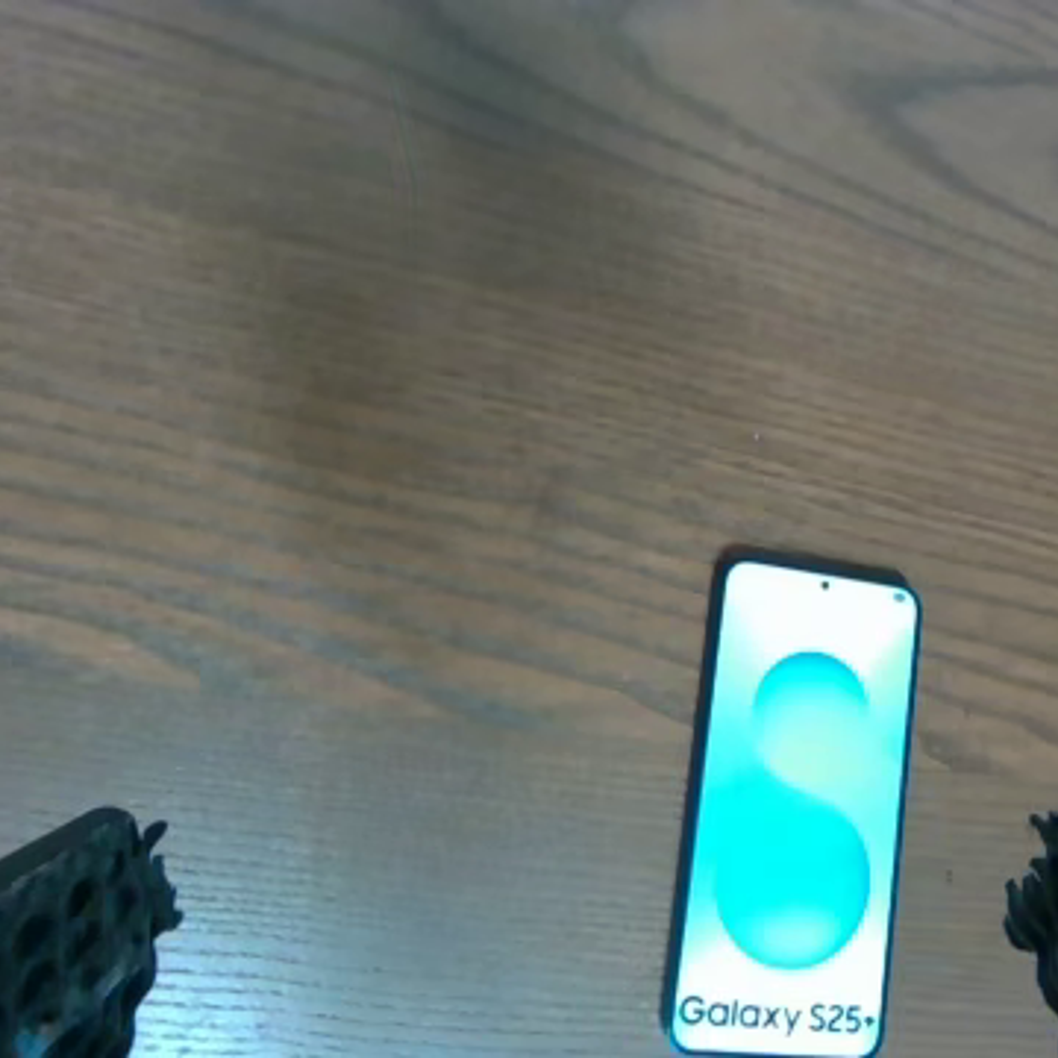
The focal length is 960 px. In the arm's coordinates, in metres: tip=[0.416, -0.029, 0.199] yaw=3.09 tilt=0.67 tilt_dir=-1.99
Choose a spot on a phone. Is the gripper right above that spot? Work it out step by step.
Phone: pixel (815, 621)
Where the gripper would land: (395, 743)
Offset right in the image ≈ 0.136 m
Offset up in the image ≈ 0.039 m
Image right, in the arm's axes = (cos(yaw), sin(yaw)) = (cos(3.09), sin(3.09)) = (-0.999, 0.052)
Image up, in the arm's axes = (-sin(yaw), cos(yaw)) = (-0.052, -0.999)
Move = offset right * image right + offset up * image up = 0.136 * (-0.999, 0.052) + 0.039 * (-0.052, -0.999) = (-0.138, -0.032) m
Target = tip + move = (0.416, -0.029) + (-0.138, -0.032) = (0.278, -0.061) m
Length of the move = sqrt((-0.138)^2 + (-0.032)^2) = 0.142 m
Lined up (within 0.02 m)? 0.142 >= 0.02, so no
